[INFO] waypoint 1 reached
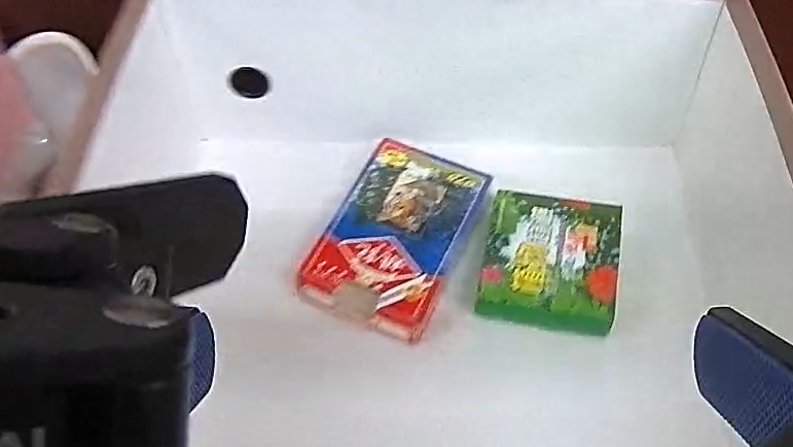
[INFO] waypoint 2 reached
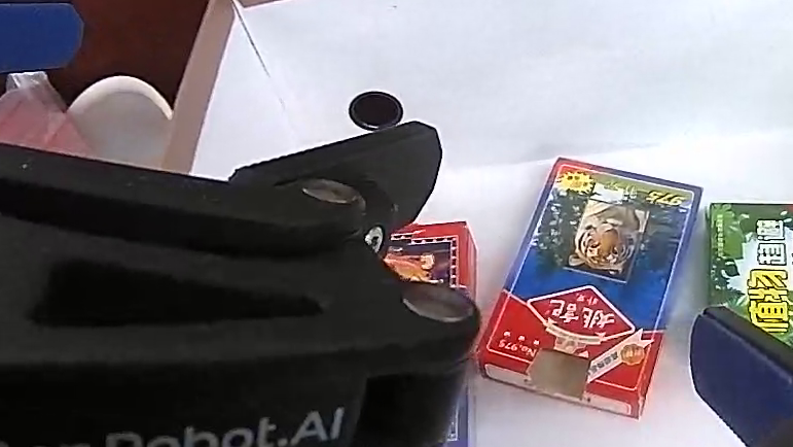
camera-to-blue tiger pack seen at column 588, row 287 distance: 10 inches
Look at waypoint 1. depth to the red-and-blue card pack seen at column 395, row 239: 14 inches
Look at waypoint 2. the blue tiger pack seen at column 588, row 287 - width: 2 inches
